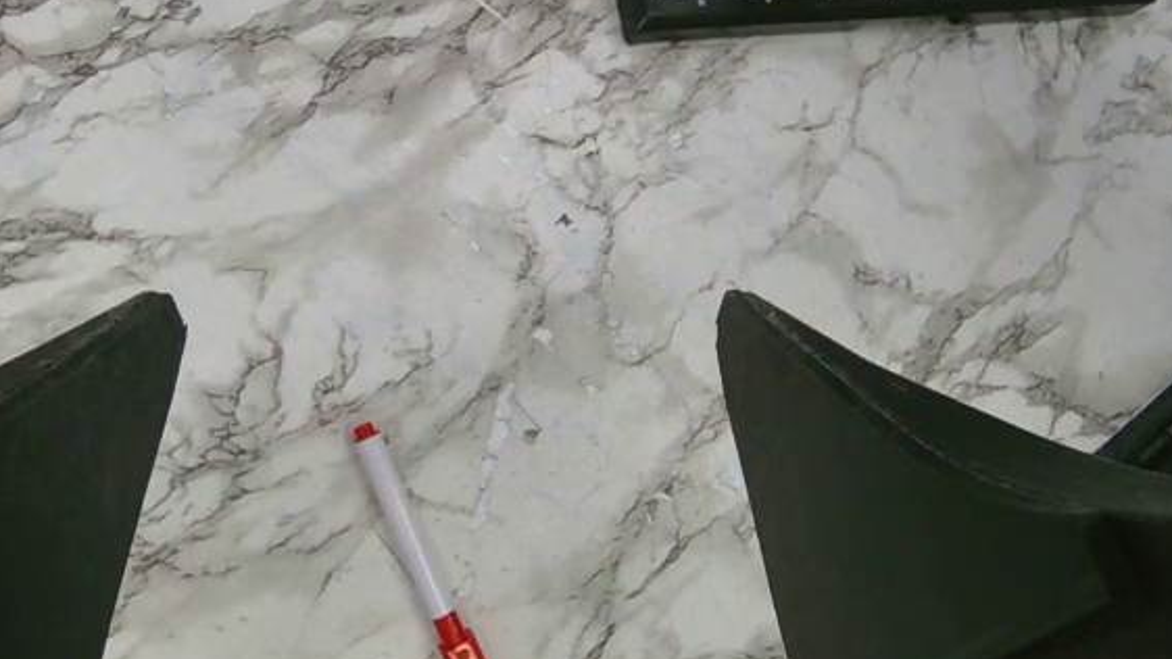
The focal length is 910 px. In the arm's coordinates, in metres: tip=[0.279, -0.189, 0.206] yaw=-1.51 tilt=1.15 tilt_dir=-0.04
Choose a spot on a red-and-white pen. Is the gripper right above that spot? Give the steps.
Red-and-white pen: at (434, 599)
Where the gripper would land: (345, 383)
Offset right in the image ≈ 0.034 m
Offset up in the image ≈ -0.073 m
Image right, in the arm's axes = (cos(yaw), sin(yaw)) = (cos(-1.51), sin(-1.51)) = (0.061, -0.998)
Image up, in the arm's axes = (-sin(yaw), cos(yaw)) = (0.998, 0.061)
Move = offset right · image right + offset up · image up = 0.034 · (0.061, -0.998) + (-0.073) · (0.998, 0.061) = (-0.071, -0.038) m
New position = tip + move = (0.279, -0.189) + (-0.071, -0.038) = (0.208, -0.227) m
Length of the move = √((-0.071)² + (-0.038)²) = 0.081 m
Lined up (within 0.02 m)? 0.081 ≥ 0.02, so no
